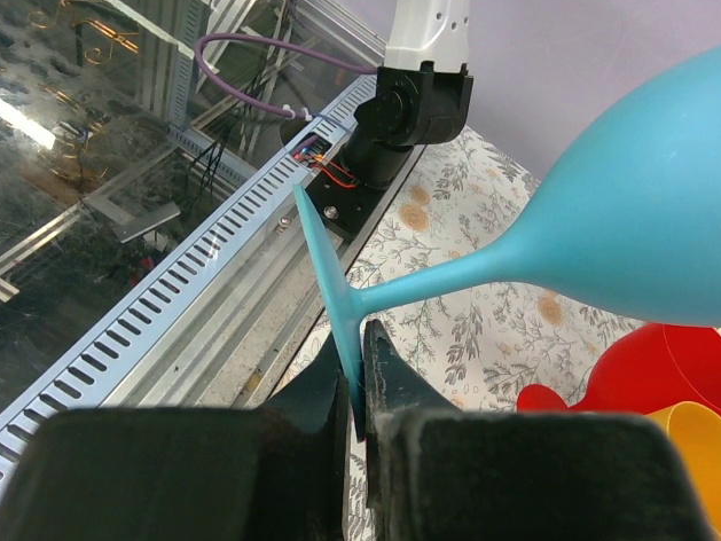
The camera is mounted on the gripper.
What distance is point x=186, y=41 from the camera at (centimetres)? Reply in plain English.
50.5 cm, roughly.

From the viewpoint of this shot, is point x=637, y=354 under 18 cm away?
no

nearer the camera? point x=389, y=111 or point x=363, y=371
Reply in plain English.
Point x=363, y=371.

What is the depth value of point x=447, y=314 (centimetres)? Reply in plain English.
Roughly 46.5 cm from the viewpoint.

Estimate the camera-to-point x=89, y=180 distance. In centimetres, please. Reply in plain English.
Roughly 36.7 cm.

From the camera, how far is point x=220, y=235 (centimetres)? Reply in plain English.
It's roughly 39.5 cm from the lens.

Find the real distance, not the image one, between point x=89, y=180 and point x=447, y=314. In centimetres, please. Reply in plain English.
I'd say 34.9 cm.

